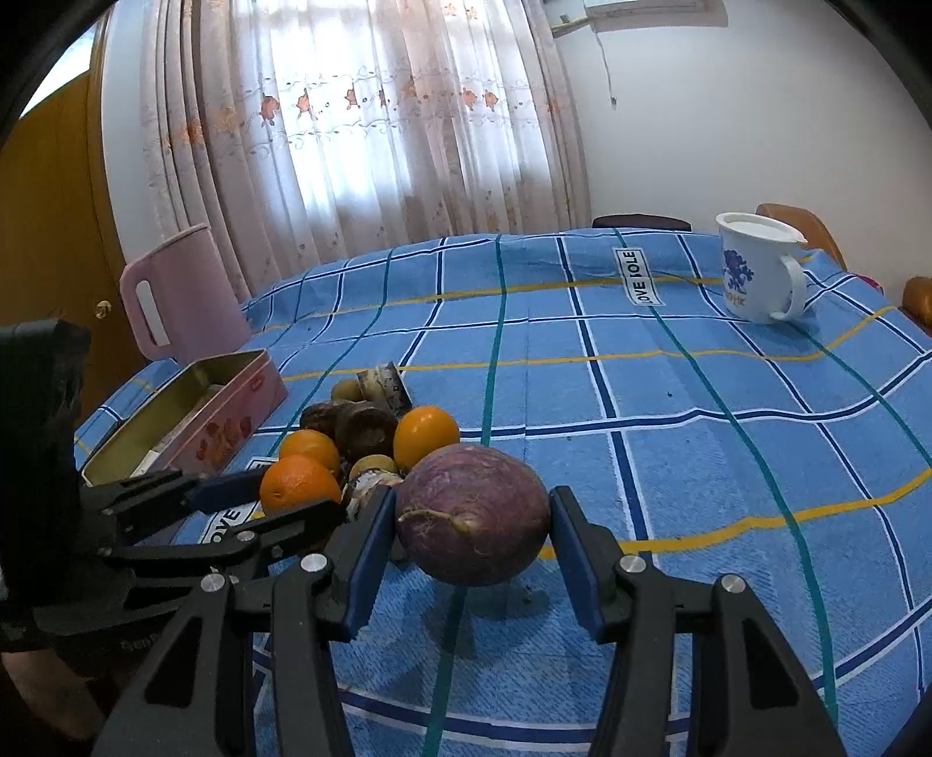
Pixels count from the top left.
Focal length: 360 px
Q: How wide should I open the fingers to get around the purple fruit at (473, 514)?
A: My estimate is 4.6cm.
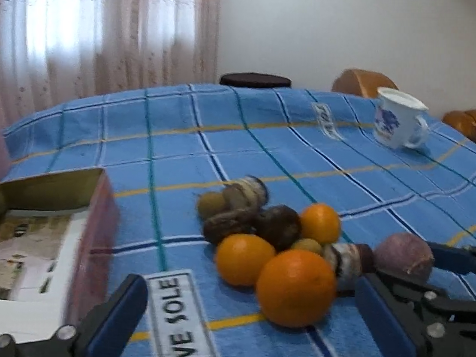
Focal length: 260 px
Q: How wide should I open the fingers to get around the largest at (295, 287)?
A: My estimate is 4.5cm.
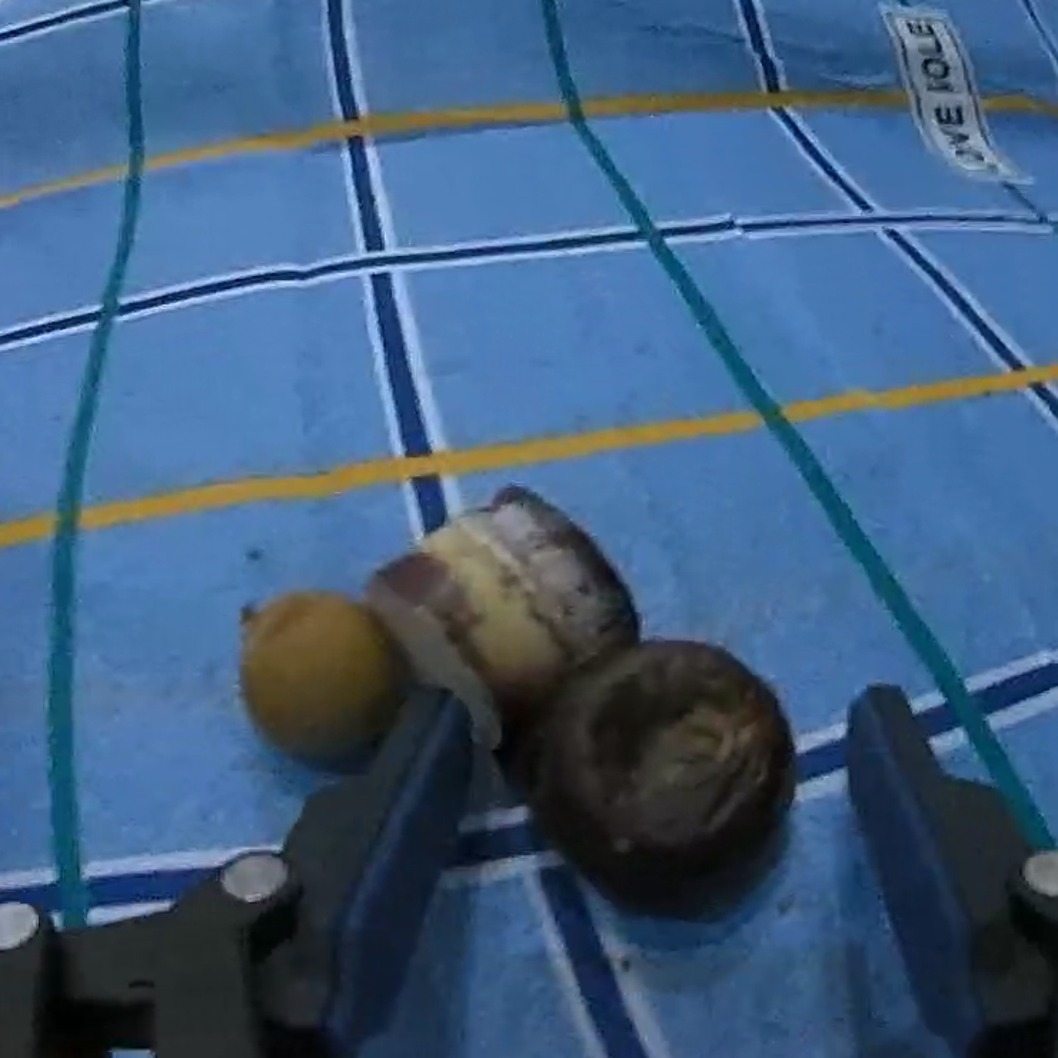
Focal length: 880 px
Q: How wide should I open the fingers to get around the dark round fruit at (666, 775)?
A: My estimate is 3.7cm.
